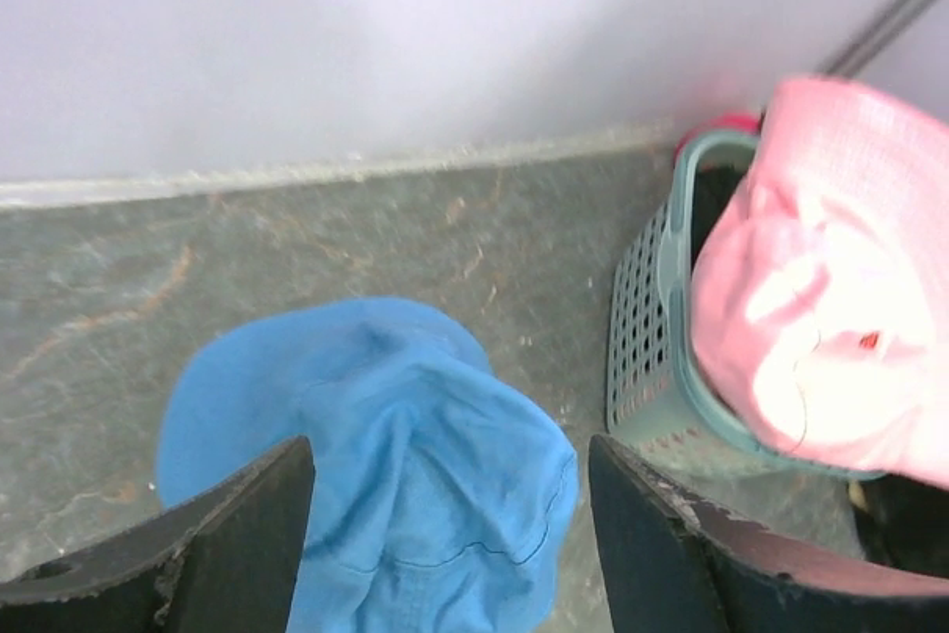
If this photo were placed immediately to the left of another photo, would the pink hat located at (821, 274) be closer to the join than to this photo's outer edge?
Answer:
Yes.
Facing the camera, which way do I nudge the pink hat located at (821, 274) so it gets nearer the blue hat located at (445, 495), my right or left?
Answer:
Right.
